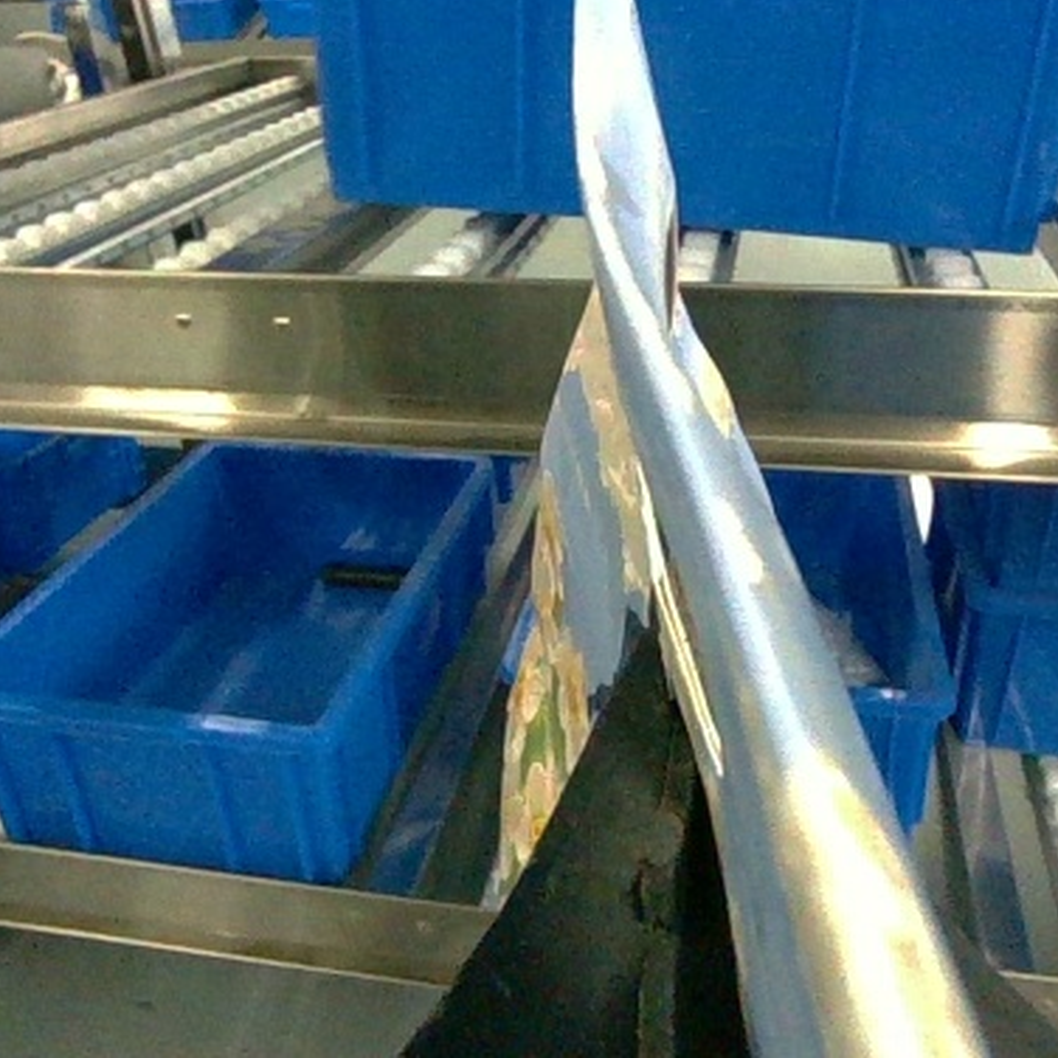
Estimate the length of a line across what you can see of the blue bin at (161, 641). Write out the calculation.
Actual span ≈ 38.6 cm
Edge pixels: (4, 622), (437, 676)
Span in the image = √((437 − 4)² + (676 − 622)²) = 436 px
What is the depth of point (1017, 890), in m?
0.915
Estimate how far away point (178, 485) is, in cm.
121.2
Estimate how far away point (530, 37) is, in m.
0.627
